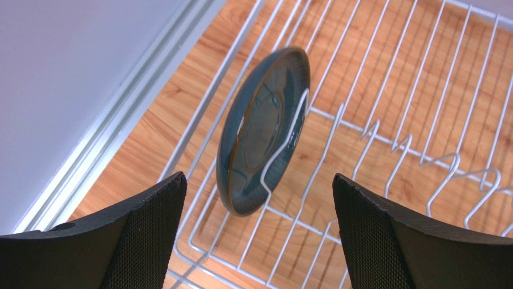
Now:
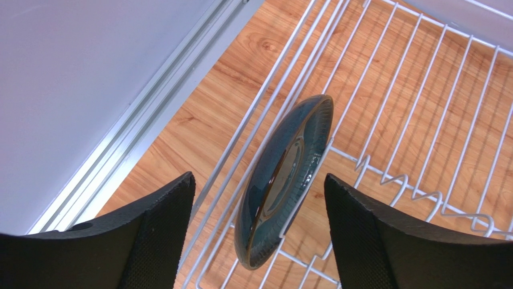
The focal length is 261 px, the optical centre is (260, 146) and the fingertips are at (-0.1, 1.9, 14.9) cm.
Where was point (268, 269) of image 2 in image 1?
[256, 226]
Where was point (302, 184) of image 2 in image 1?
[286, 146]
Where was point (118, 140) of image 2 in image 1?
[110, 118]
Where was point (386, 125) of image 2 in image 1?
[366, 88]
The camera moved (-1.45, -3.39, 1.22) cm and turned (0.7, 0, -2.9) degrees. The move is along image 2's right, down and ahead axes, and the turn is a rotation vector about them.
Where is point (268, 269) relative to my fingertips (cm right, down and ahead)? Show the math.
Same point in image 1: (256, 226)
Lens distortion: small
Corrected for the turn = (256, 226) rotated by (-0.7, 0, 2.9) degrees = (252, 229)
Parallax in y = 229 - 269 = -40 px
Pixels from centre = 229 - 146 = 83 px
Depth = (focal length * move down - pixels from centre * move ahead) / parallax = (261 * (-3.39) - 83 * 1.22) / (-40) = (-884.79 - 101.26) / (-40) = -986.05 / (-40) = 24.7 cm
Right of the camera = (x - centre x) * depth / focal length = (268 - 260) * 24.7 / 261 = 0.8 cm
Down from the camera = (y - centre y) * depth / focal length = (269 - 146) * 24.7 / 261 = 11.6 cm
From the fingertips = (right, down, depth) - fingertips = (0.8, 11.6, 24.7) - (-0.1, 1.9, 14.9) = (0.9, 9.7, 9.8) cm
If I closed now, would that point be between the fingertips? no
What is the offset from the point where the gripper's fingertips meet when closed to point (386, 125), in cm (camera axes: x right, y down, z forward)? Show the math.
Same point in image 1: (366, 88)
Lens distortion: small
Corrected for the turn = (366, 88) rotated by (-0.7, 0, 2.9) degrees = (368, 97)
Parallax in y = 97 - 125 = -28 px
Pixels from centre = 97 - 146 = -49 px
Depth = (focal length * move down - pixels from centre * move ahead) / parallax = (261 * (-3.39) - (-49) * 1.22) / (-28) = (-884.79 - (-59.78)) / (-28) = -825.01 / (-28) = 29.5 cm
Right of the camera ~ 14.4 cm
Down from the camera ~ -2.4 cm
From the fingertips = (right, down, depth) - fingertips = (14.4, -2.4, 29.5) - (-0.1, 1.9, 14.9) = (14.5, -4.3, 14.6) cm
If I closed now, would that point be between the fingertips? no
